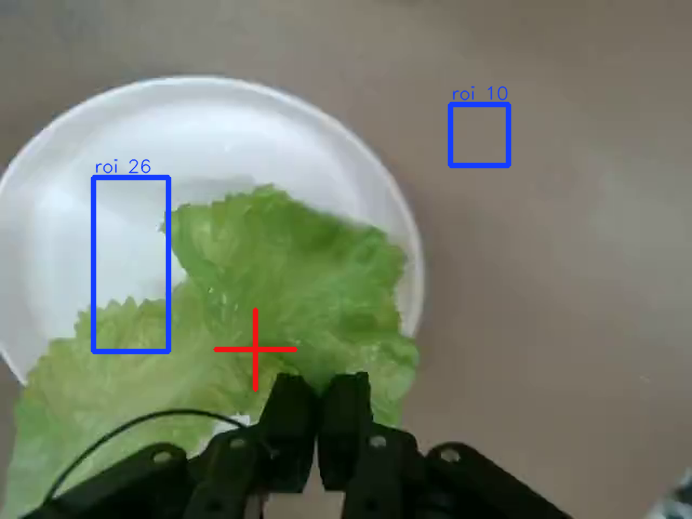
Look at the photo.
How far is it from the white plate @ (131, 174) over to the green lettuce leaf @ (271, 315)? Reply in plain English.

Best guess: 8.6 cm.

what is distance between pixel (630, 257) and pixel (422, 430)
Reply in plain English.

About 15.7 cm, straight-line.

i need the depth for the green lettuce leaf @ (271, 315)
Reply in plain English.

About 14.7 cm.

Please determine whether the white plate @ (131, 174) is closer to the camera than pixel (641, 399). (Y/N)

Y.

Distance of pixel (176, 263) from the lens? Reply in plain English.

Pixel (176, 263) sits about 18.7 cm away.

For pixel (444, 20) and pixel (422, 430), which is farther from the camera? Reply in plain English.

The farther one is pixel (422, 430).

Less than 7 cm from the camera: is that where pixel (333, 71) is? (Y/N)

N.

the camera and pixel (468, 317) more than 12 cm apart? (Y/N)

Y.

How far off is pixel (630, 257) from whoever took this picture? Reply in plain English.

Somewhere near 23.6 cm.

